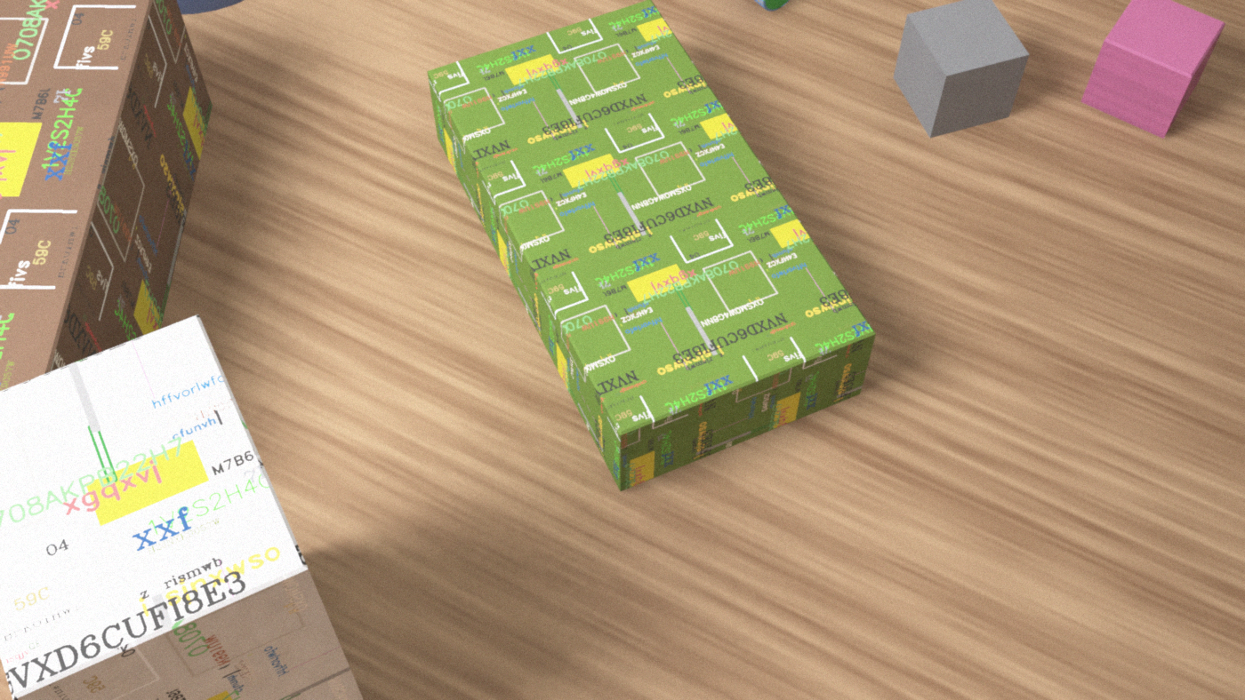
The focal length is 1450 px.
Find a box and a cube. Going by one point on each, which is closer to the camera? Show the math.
Box: at (646, 242), depth ≈ 48.2 cm
Cube: at (1152, 63), depth ≈ 53.6 cm
Depths: 48.2 < 53.6
Answer: box
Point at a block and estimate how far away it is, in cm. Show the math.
Location: (959, 66)
Opposite edges: (897, 81), (1025, 48)
Size in pixels = √((1025 − 897)² + (81 − 48)²) = 132 px
True size ≈ 5.1 cm
Distance = focal length × true size / size in pixels = 1450 × 5.1 / 132 = 56.0 cm
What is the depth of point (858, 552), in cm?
46.2
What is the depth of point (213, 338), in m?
0.51
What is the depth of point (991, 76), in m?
0.54
